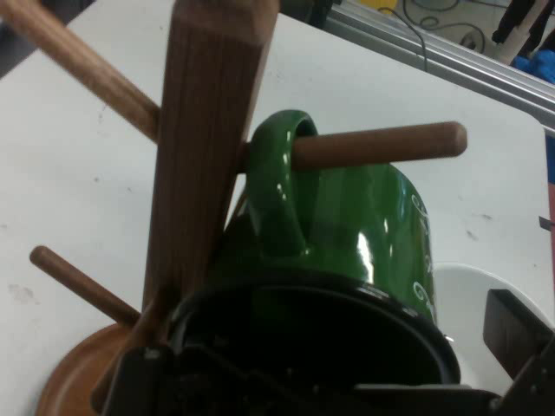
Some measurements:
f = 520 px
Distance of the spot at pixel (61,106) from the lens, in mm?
532 millimetres

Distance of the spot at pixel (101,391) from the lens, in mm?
152 millimetres

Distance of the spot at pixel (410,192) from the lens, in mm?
190 millimetres

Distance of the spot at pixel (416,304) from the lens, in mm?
153 millimetres

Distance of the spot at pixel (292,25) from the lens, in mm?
739 millimetres

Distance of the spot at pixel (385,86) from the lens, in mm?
701 millimetres

